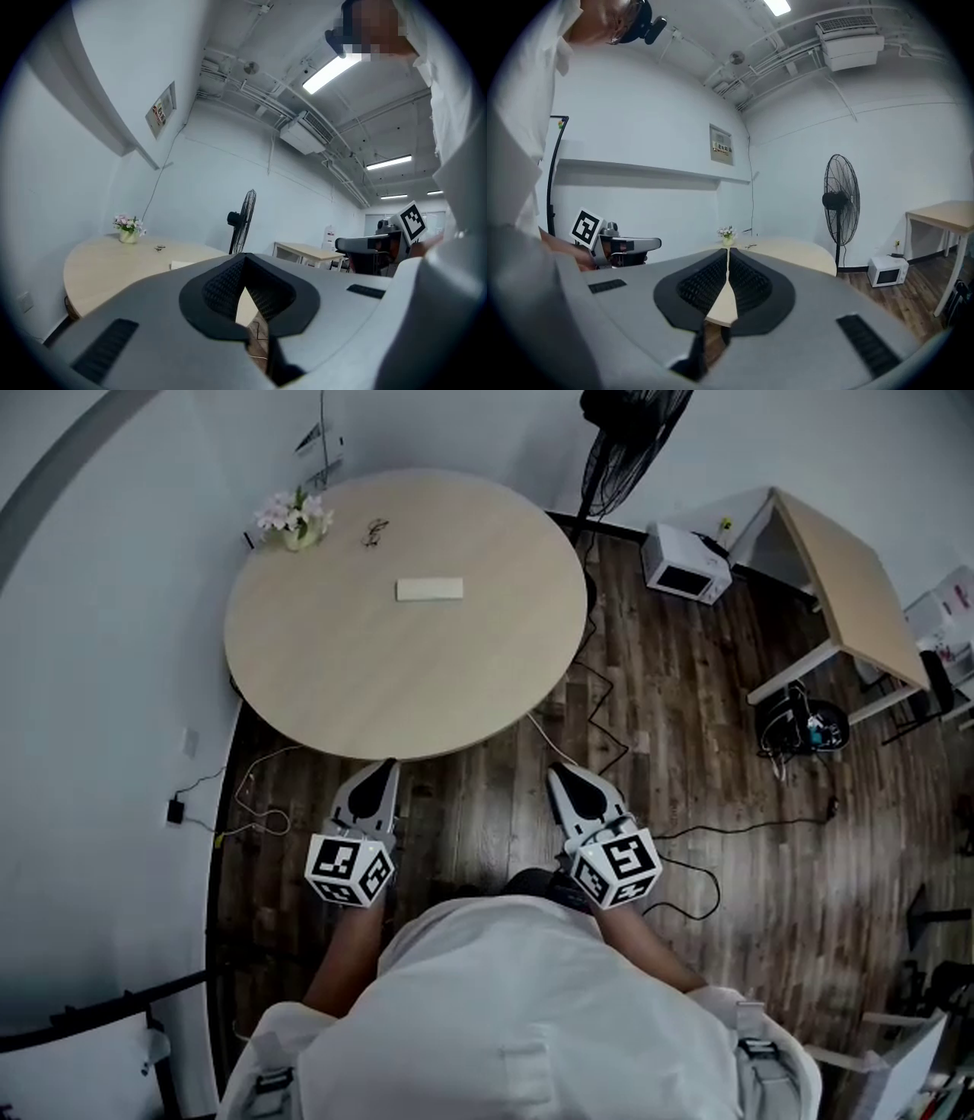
The real-world distance between the spot at column 221, row 208 and the spot at column 148, row 178 is approximately 120 cm.
From the camera's viewpoint, the farther of the spot at column 277, row 200 and the spot at column 211, row 136 is the spot at column 277, row 200.
The 3D distance between the spot at column 277, row 200 and the spot at column 178, row 227 comes to 191 cm.
With the spot at column 148, row 178 set to zero depth, the spot at column 178, row 227 sits at 35 cm.
Comparing how far the spot at column 221, row 208 and the spot at column 307, row 173 are from the camera, the nearer is the spot at column 221, row 208.
Looking through the camera, the spot at column 274, row 100 is about 173 cm away.
